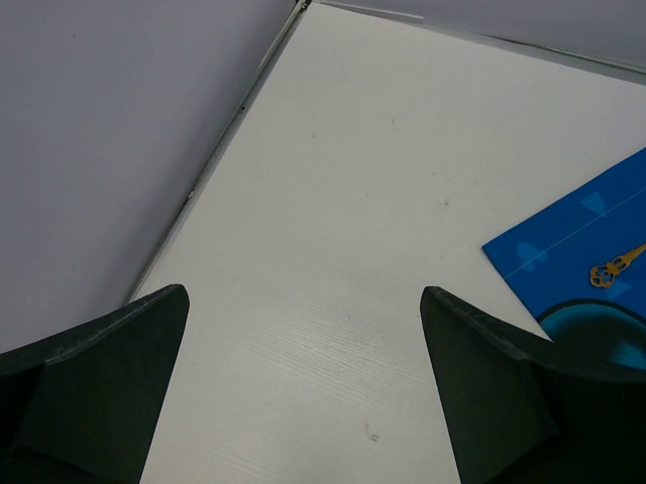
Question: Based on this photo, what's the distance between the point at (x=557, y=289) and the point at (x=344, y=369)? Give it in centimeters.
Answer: ~24.7 centimetres.

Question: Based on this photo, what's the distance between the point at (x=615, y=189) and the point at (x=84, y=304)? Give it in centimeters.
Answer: ~62.1 centimetres.

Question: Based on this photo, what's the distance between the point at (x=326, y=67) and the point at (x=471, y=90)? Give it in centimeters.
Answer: ~20.7 centimetres.

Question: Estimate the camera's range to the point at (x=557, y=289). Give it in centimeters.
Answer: ~42.5 centimetres.

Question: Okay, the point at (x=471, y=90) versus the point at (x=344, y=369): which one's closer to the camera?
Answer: The point at (x=344, y=369).

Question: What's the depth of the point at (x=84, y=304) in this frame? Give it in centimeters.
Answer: ~41.0 centimetres.

